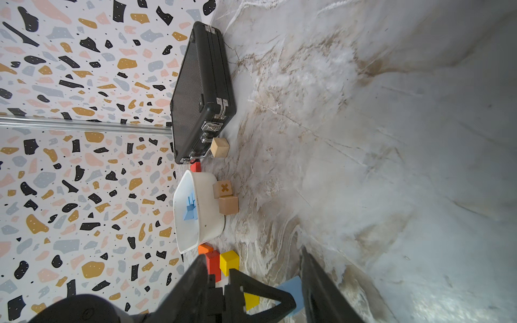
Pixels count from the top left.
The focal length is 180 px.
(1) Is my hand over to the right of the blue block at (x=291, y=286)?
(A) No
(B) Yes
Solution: (A)
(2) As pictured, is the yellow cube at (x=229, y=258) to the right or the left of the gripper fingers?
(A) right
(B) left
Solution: (B)
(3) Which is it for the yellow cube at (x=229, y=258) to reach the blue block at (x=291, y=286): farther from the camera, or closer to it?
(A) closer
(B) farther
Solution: (A)
